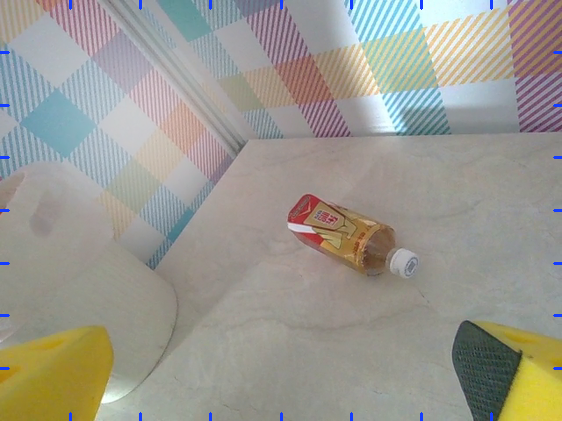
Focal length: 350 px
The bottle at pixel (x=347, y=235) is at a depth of 16.3 inches.
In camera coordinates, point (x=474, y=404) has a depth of 3.3 inches.
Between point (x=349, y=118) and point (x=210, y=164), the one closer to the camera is point (x=349, y=118).
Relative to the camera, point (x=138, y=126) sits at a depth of 28.2 inches.
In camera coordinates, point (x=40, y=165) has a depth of 18.7 inches.
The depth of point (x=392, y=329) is 15.0 inches.
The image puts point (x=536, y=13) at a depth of 13.6 inches.
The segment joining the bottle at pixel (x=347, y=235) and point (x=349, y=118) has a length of 10.9 inches.
